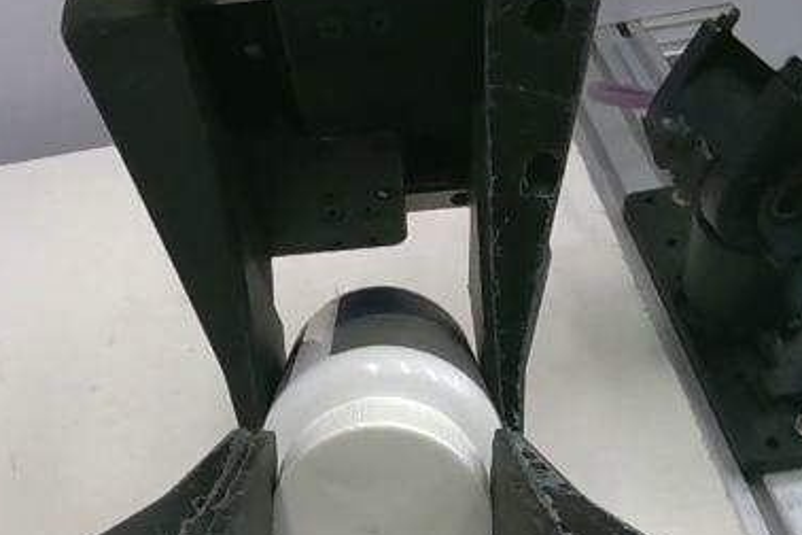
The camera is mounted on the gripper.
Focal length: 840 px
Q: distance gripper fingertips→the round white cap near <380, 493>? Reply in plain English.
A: The round white cap near <380, 493> is located 0.4 inches from the end effector's fingertips.
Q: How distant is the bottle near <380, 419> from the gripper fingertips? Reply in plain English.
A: The bottle near <380, 419> lies roughly 0.5 inches from the fingertips.
